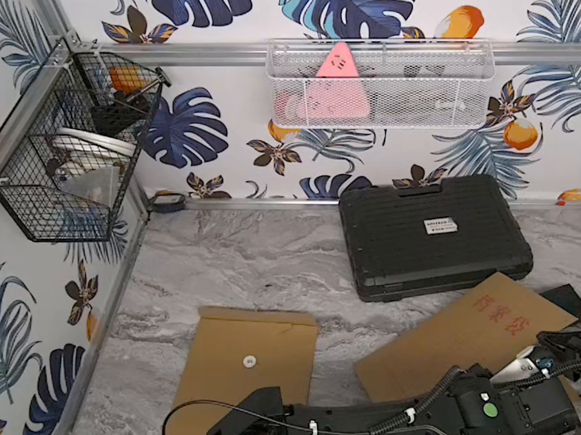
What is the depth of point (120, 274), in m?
1.17
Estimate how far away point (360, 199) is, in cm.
115.6
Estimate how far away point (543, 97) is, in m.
1.05
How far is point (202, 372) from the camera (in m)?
0.96
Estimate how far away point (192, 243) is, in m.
1.18
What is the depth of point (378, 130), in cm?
112.2
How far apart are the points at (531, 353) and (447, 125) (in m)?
0.45
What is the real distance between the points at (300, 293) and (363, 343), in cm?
17.7
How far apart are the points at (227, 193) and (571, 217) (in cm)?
83.6
